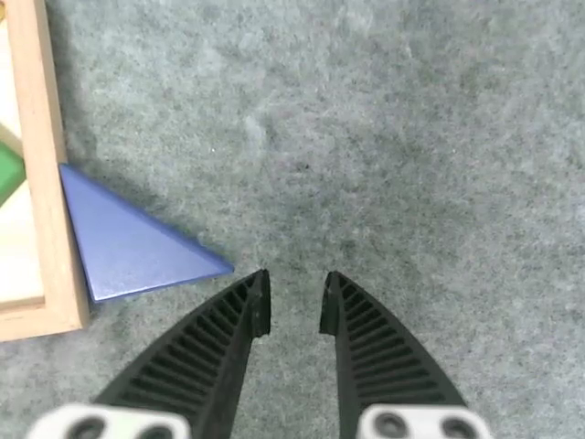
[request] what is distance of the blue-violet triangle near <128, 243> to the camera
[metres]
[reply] roughly 0.140 m
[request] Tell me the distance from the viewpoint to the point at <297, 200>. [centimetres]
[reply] roughly 15.3 cm
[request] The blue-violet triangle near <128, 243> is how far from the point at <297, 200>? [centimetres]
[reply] roughly 6.1 cm
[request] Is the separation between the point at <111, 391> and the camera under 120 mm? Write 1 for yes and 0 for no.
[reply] 1
